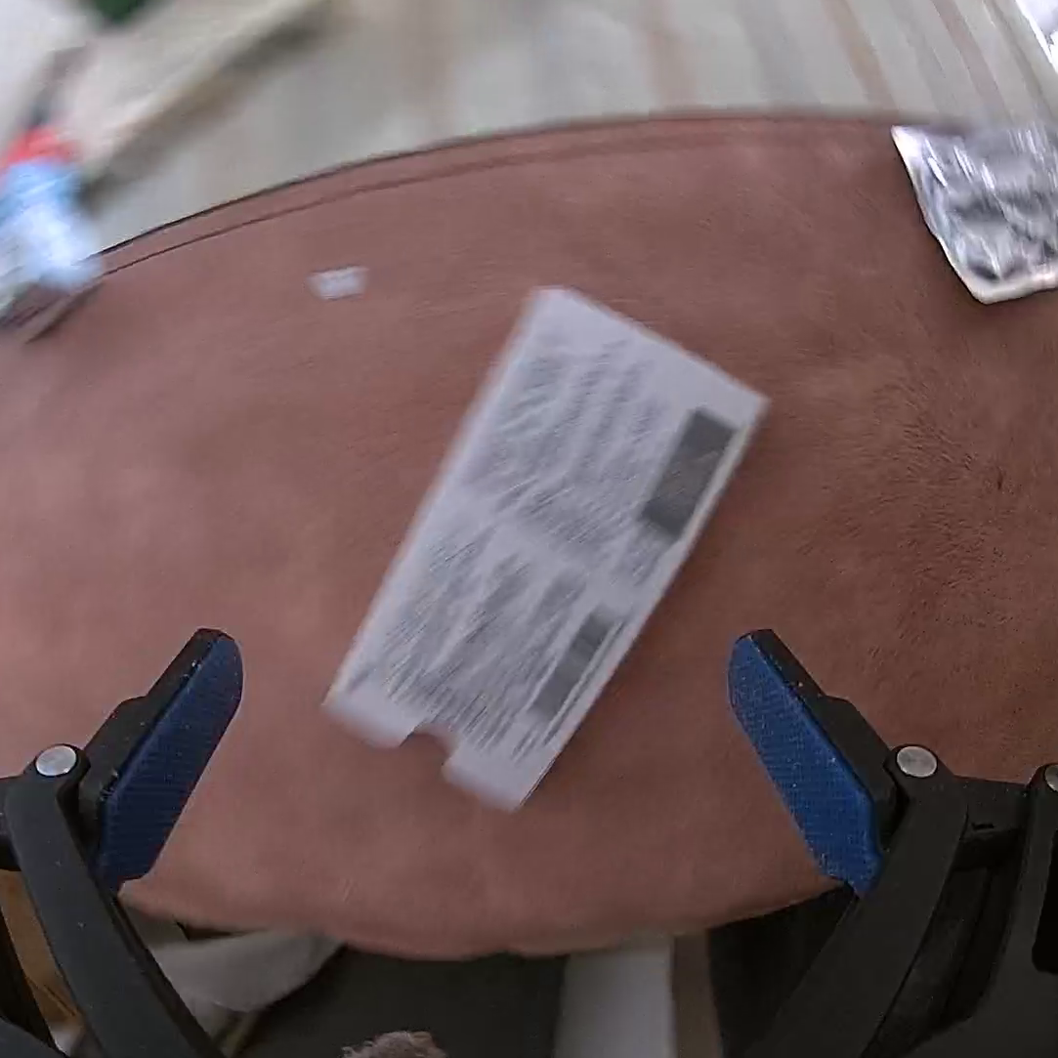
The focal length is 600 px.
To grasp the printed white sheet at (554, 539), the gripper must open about 7.3 centimeters.
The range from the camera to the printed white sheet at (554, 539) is 16.6 centimeters.
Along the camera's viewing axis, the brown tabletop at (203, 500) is 19.6 centimeters out.
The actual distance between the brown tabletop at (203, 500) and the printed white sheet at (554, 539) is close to 12.2 centimeters.
